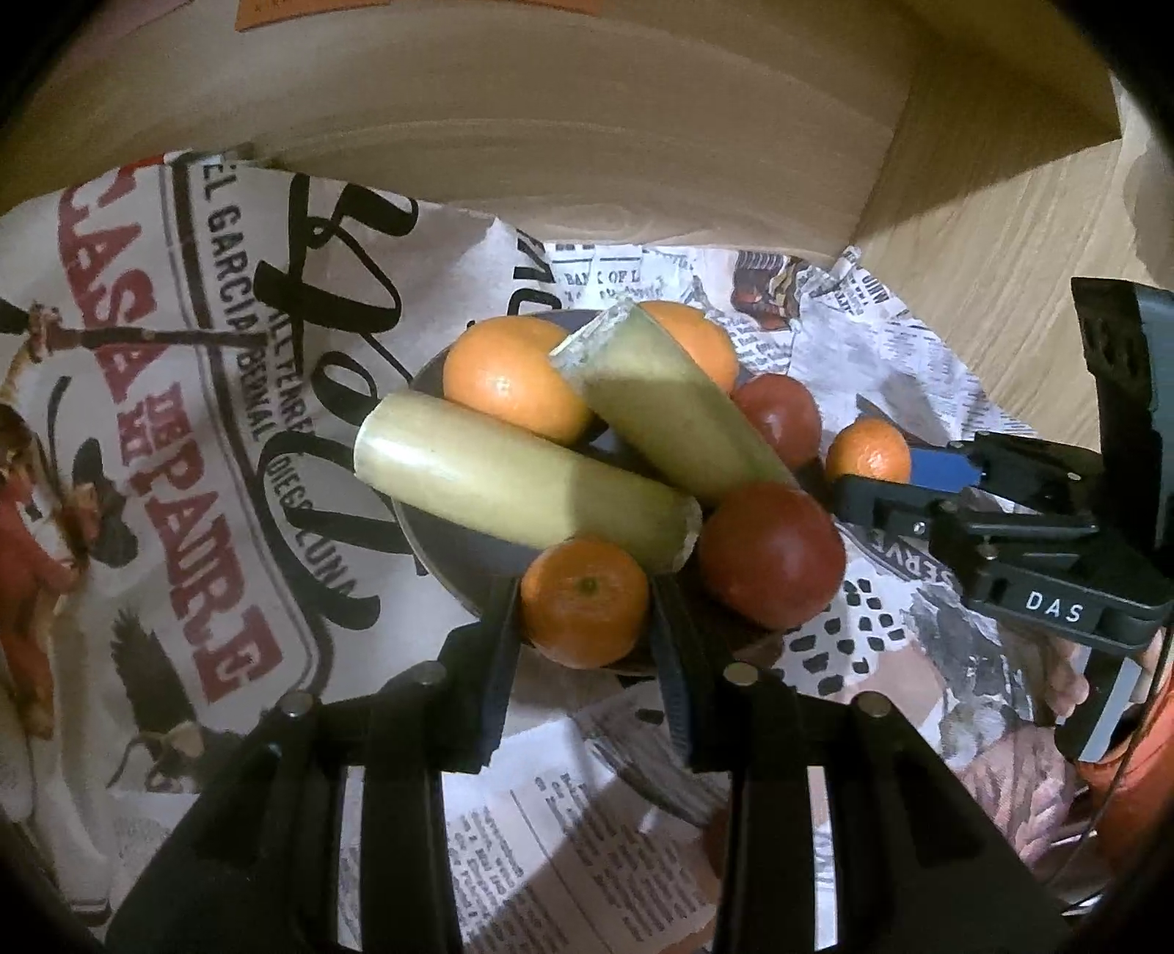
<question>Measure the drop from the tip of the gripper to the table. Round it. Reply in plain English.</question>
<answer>The fingertips are 3 cm off the table.</answer>
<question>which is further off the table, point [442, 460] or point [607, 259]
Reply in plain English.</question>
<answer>Of point [442, 460] and point [607, 259], point [442, 460] is higher.</answer>
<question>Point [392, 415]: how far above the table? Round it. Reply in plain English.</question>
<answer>Relative to the table, the height of point [392, 415] is 5 cm.</answer>
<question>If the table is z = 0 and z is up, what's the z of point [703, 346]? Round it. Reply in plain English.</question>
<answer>Relative to the table, the height of point [703, 346] is 5 cm.</answer>
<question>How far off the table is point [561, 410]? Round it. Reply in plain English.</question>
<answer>Measured up from the table, point [561, 410] is at 4 cm.</answer>
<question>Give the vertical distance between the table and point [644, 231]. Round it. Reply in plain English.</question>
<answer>Point [644, 231] is 4 cm above the table.</answer>
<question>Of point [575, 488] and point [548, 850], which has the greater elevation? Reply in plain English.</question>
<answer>The one that's higher is point [575, 488].</answer>
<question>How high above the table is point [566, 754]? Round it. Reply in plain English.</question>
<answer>Point [566, 754] is 0 cm above the table.</answer>
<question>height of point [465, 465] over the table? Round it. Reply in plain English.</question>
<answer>Relative to the table, the height of point [465, 465] is 4 cm.</answer>
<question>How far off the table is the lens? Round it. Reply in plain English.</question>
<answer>The lens's height over the table is 15 cm.</answer>
